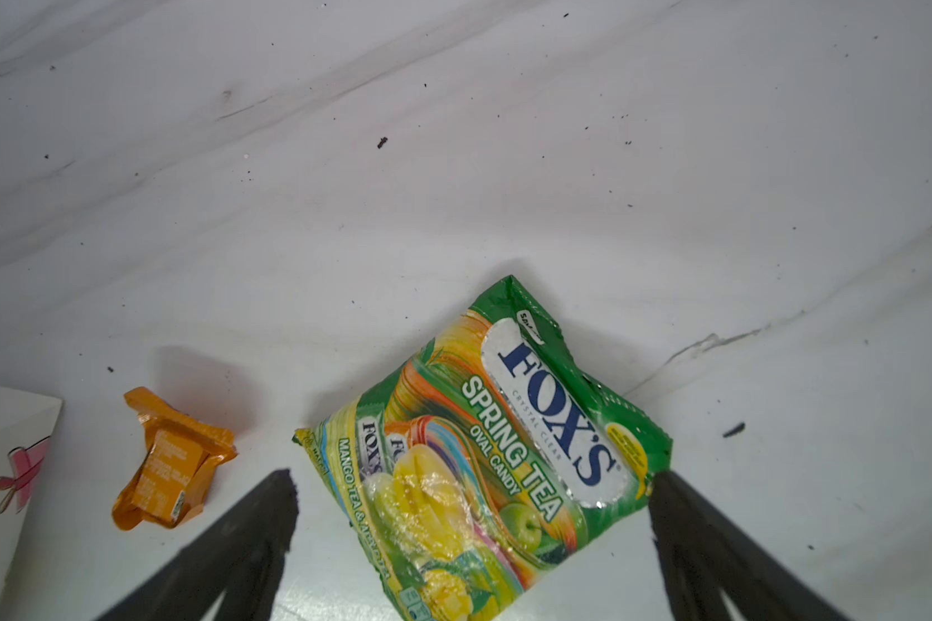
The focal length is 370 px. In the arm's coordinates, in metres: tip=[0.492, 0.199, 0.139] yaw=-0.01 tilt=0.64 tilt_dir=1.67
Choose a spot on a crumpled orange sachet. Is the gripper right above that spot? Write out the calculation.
Crumpled orange sachet: at (171, 465)
Where the gripper would land: (487, 426)
Gap right in the picture ~ -0.176 m
Gap up in the picture ~ -0.026 m
Picture right, in the arm's axes = (cos(yaw), sin(yaw)) = (cos(-0.01), sin(-0.01)) = (1.000, -0.010)
Picture up, in the arm's axes = (-sin(yaw), cos(yaw)) = (0.010, 1.000)
Move = gap right * picture right + gap up * picture up = -0.176 * (1.000, -0.010) + (-0.026) * (0.010, 1.000) = (-0.176, -0.024) m
New position = tip + move = (0.492, 0.199) + (-0.176, -0.024) = (0.316, 0.175) m
Distance to move = sqrt((-0.176)**2 + (-0.024)**2) = 0.178 m
Lined up (within 0.02 m)? 0.178 >= 0.02, so no
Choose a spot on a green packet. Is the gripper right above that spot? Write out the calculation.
Green packet: at (486, 455)
Where the gripper would land: (487, 426)
Gap right in the picture ~ -0.001 m
Gap up in the picture ~ -0.012 m
Picture right, in the arm's axes = (cos(yaw), sin(yaw)) = (cos(-0.01), sin(-0.01)) = (1.000, -0.010)
Picture up, in the arm's axes = (-sin(yaw), cos(yaw)) = (0.010, 1.000)
Move = gap right * picture right + gap up * picture up = -0.001 * (1.000, -0.010) + (-0.012) * (0.010, 1.000) = (-0.001, -0.012) m
New position = tip + move = (0.492, 0.199) + (-0.001, -0.012) = (0.491, 0.187) m
Distance to move = sqrt((-0.001)**2 + (-0.012)**2) = 0.012 m
Lined up (within 0.02 m)? 0.012 < 0.02, so yes
